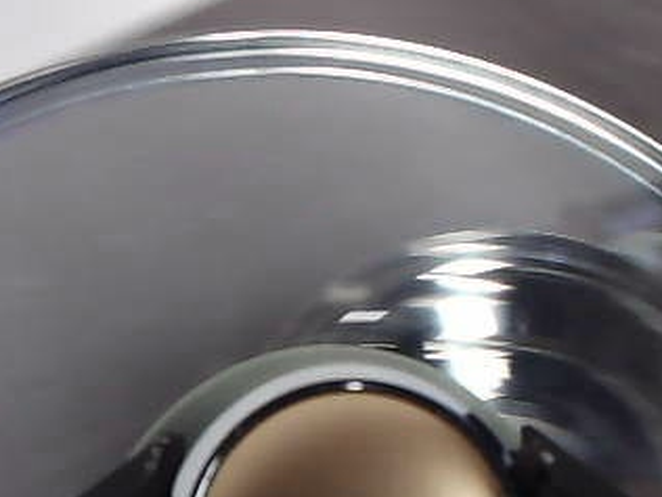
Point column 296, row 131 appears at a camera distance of 0.180 m.
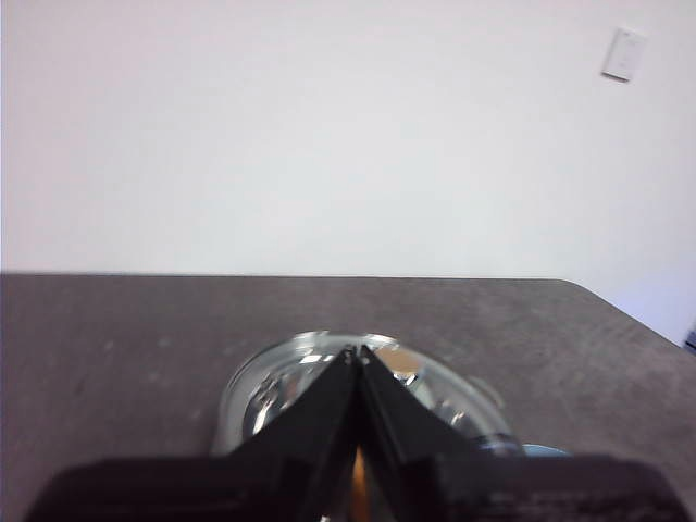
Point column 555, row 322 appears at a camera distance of 0.978 m.
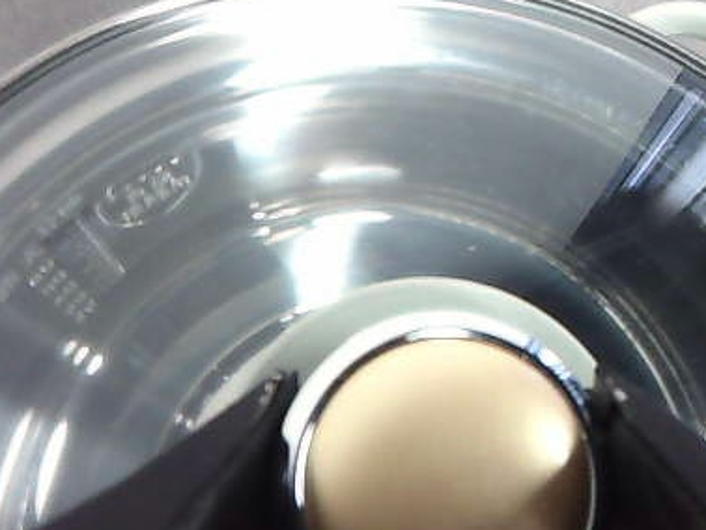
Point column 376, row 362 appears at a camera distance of 0.110 m.
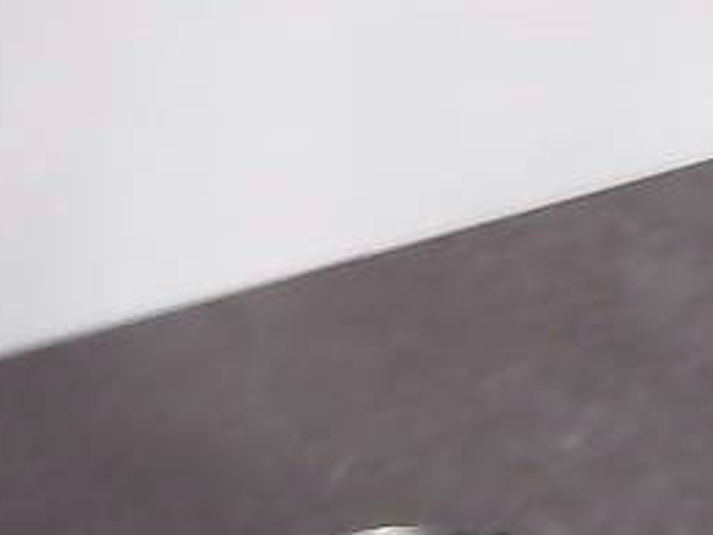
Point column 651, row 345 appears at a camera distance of 0.895 m.
